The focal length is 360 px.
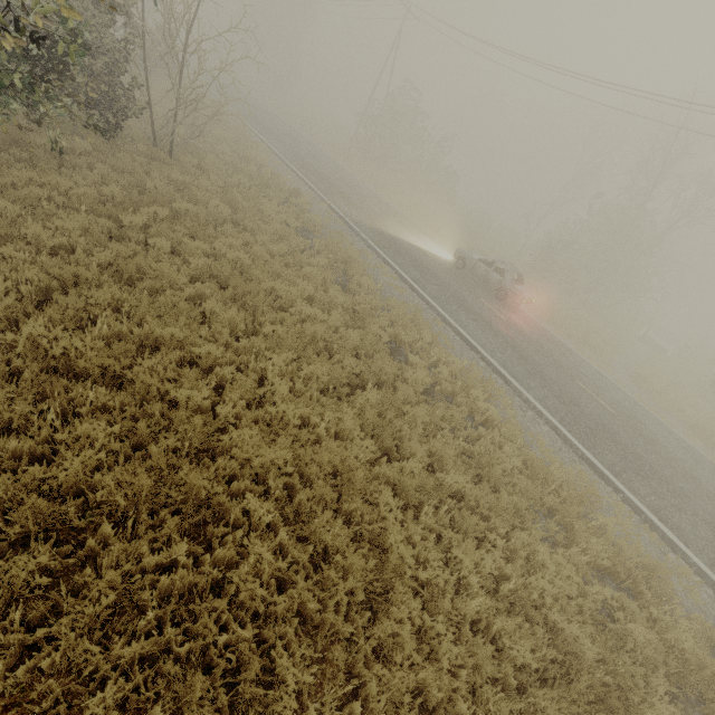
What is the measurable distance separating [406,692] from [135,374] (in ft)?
16.9

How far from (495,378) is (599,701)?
713 cm

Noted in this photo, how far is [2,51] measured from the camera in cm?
605

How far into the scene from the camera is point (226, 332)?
22.4 feet

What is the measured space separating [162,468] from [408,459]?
403 cm

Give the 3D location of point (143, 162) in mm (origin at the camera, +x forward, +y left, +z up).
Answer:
(11688, 6994, 6373)

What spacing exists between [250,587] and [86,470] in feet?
7.28

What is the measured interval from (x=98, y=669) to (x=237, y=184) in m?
14.5

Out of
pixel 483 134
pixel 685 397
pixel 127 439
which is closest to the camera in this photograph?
pixel 127 439

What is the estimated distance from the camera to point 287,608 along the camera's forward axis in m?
3.99

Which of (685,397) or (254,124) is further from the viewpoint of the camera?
(254,124)

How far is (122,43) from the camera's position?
10453 mm

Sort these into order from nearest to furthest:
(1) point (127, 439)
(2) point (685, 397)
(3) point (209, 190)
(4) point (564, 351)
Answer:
(1) point (127, 439) → (3) point (209, 190) → (4) point (564, 351) → (2) point (685, 397)

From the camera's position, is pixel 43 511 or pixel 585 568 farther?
pixel 585 568

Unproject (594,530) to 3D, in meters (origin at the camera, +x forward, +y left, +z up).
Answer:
(6.85, -4.55, -3.31)

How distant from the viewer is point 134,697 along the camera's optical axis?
2986 millimetres

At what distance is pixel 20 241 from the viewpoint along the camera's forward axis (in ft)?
20.6

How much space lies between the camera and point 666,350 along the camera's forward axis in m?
27.2

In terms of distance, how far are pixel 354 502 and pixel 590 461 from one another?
7.01 metres

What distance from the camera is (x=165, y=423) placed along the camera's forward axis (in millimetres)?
4637

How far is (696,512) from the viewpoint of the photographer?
899cm

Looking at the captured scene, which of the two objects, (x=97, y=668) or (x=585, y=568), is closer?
(x=97, y=668)
